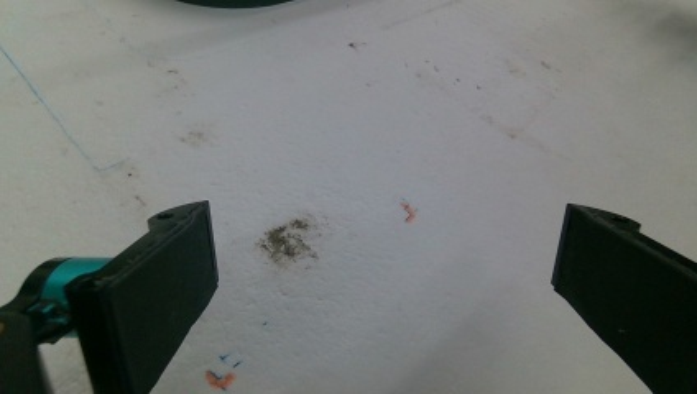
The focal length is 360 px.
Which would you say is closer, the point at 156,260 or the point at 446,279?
the point at 156,260

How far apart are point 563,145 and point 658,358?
0.564 ft

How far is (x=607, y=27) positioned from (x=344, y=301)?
371mm

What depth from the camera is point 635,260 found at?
73 mm

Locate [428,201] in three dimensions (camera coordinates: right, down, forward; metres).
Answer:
(0.038, 0.002, 0.171)

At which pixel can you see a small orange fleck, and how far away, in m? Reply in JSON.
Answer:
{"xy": [408, 212], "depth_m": 0.165}

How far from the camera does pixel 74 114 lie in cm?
17.3

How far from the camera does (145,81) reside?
0.194 metres

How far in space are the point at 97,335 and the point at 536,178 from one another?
199 millimetres

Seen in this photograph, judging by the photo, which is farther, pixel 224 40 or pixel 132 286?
pixel 224 40

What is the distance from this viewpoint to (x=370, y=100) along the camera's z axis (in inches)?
8.34

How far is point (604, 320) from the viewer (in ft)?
0.265

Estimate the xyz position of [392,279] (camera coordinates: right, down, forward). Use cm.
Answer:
(1.7, 3.3, 14.4)

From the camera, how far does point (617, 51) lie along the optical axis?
0.991 feet

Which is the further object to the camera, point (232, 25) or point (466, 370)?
point (232, 25)

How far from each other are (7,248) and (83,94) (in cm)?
9.0

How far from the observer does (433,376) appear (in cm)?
12.3

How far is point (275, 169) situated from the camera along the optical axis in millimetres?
169
